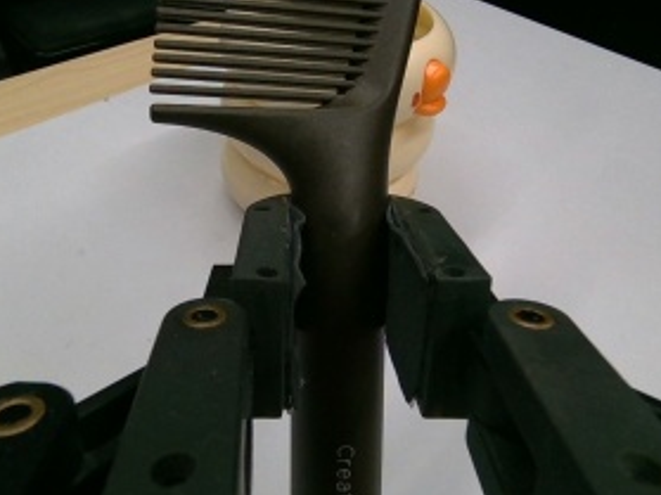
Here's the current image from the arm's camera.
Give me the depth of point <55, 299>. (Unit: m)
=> roughly 0.211 metres
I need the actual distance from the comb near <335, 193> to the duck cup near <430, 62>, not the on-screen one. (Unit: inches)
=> roughly 4.9 inches
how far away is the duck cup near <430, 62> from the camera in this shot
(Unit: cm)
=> roughly 20.1 centimetres
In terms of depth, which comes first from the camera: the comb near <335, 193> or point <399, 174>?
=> the comb near <335, 193>
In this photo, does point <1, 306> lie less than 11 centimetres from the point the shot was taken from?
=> no
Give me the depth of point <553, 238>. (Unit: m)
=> roughly 0.286 metres
